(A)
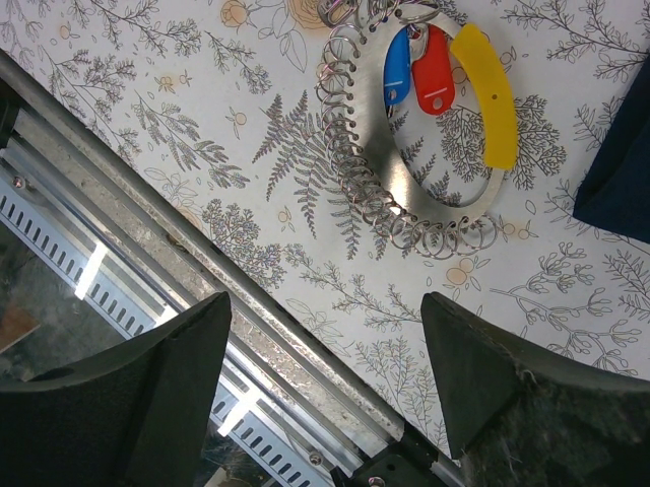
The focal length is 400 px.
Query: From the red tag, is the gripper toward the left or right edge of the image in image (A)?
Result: left
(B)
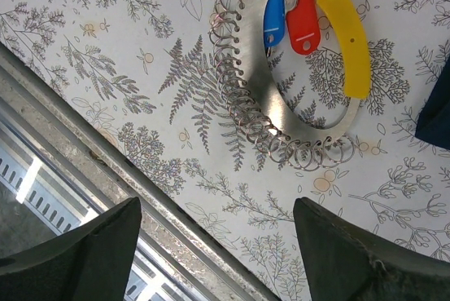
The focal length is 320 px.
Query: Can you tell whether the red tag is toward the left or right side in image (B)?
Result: right
